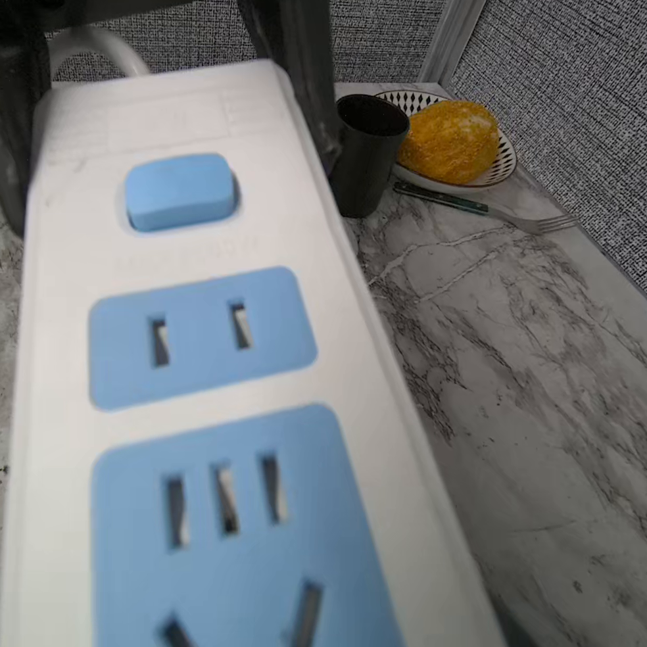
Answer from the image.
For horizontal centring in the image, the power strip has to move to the right.
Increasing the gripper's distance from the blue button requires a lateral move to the right.
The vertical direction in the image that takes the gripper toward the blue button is up.
